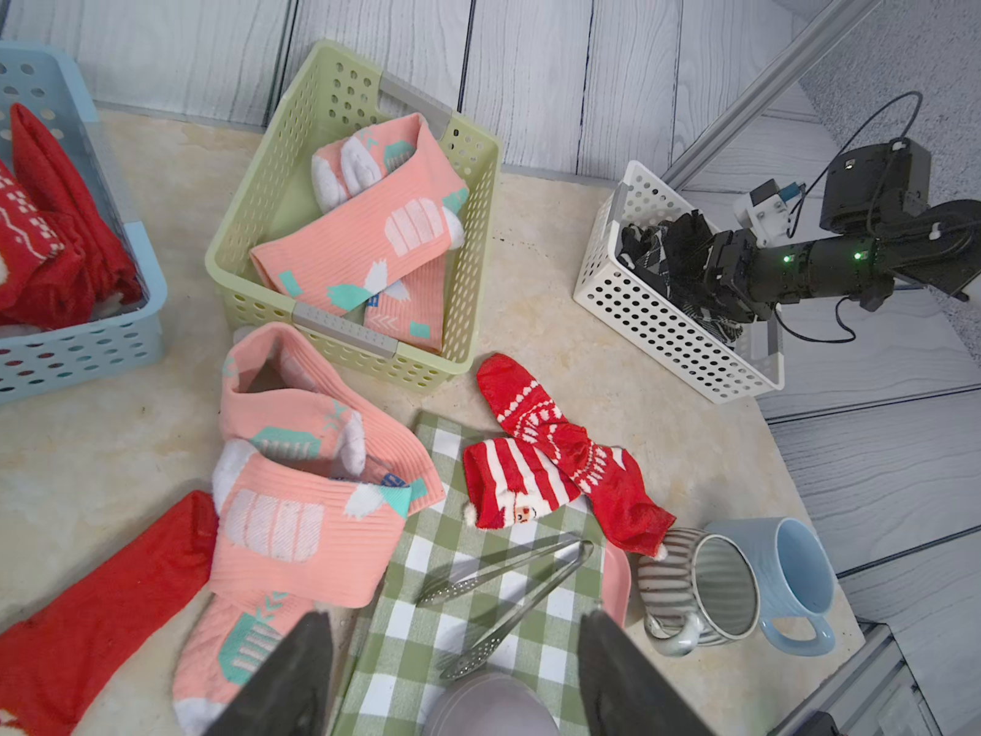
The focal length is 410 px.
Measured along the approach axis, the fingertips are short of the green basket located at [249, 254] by 30 centimetres.
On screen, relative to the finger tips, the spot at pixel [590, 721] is lower.
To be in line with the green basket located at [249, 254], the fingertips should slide 17 centimetres to the left.
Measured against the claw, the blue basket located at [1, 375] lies left.
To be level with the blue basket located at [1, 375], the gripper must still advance 16 centimetres.
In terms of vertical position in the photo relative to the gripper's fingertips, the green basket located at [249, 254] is further up.
